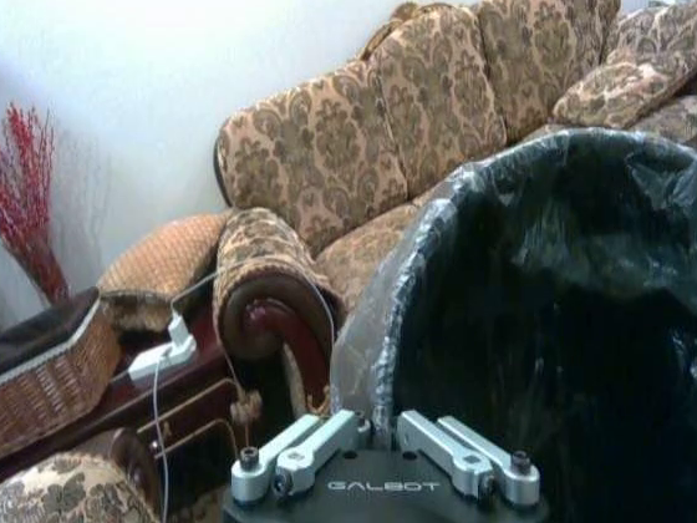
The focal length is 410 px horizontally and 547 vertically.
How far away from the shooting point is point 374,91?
1814 mm

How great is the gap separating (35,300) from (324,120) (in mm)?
1476

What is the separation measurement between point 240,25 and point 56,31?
2.445 feet

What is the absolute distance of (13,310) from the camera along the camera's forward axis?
184.5 centimetres

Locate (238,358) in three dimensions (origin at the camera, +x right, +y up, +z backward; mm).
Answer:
(-343, -225, -1251)

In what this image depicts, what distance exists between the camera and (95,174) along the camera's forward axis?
181.9 centimetres

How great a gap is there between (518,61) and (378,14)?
2.276 feet

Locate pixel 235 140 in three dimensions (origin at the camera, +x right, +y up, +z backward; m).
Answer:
(-0.469, 0.377, -1.684)

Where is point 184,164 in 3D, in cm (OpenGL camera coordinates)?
(-77.5, 34.1, -191.3)

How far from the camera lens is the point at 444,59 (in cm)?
185.4

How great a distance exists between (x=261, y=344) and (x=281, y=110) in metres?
0.83

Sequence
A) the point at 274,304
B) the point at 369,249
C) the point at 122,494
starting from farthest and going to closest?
the point at 369,249, the point at 274,304, the point at 122,494

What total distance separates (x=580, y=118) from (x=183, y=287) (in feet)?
5.62

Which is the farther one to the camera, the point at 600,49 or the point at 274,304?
the point at 600,49

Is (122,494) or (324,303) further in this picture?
(324,303)

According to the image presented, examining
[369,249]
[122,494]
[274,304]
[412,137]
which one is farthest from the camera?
[412,137]

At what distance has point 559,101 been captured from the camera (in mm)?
1892

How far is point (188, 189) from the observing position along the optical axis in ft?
6.36

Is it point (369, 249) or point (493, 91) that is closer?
point (369, 249)

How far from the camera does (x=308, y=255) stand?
1598mm

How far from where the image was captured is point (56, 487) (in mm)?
690

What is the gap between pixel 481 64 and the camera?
1896mm

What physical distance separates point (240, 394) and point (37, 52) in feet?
4.60
